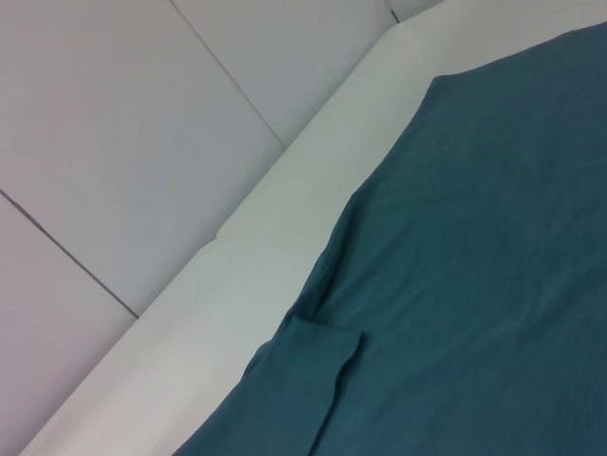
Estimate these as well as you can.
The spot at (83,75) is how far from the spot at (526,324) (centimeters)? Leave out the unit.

69.3

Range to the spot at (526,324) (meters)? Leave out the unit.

0.361

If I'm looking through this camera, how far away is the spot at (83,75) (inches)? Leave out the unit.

31.9

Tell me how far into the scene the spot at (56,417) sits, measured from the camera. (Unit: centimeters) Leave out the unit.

76.0

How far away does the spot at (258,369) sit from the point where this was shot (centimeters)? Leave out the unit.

49.9

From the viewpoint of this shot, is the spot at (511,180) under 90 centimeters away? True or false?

true

